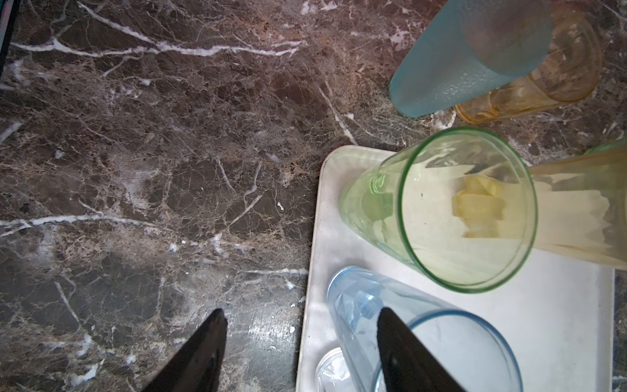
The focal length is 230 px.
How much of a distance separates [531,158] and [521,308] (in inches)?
6.90

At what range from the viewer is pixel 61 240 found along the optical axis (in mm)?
213

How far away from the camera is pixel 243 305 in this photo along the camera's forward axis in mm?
243

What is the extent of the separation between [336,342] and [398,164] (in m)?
0.205

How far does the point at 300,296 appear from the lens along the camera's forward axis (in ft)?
0.835

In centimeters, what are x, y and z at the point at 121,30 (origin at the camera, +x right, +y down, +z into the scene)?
(-20.2, -16.2, 22.7)

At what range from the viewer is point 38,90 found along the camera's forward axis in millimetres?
211

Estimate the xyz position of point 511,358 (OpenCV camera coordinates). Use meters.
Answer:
(0.105, 0.081, 0.134)

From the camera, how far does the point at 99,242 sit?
219 millimetres

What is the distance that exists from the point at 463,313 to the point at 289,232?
0.165 m

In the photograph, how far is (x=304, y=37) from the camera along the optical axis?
0.865 ft

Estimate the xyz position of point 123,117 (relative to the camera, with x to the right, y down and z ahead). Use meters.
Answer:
(-0.195, -0.075, 0.226)

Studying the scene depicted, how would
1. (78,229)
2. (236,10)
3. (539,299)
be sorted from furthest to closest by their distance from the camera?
1. (539,299)
2. (236,10)
3. (78,229)

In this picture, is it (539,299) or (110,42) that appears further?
(539,299)

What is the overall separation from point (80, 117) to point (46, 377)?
0.232 meters

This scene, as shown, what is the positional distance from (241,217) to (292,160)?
0.080 m

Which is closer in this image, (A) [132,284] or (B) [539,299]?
(A) [132,284]

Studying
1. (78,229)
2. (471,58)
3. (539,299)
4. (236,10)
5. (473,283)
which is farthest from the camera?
(539,299)

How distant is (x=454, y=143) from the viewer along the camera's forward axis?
142mm

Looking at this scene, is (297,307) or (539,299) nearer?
(297,307)

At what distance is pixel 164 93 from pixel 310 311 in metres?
0.265

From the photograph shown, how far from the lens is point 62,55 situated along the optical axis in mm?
216

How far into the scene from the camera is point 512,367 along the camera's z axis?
0.444ft
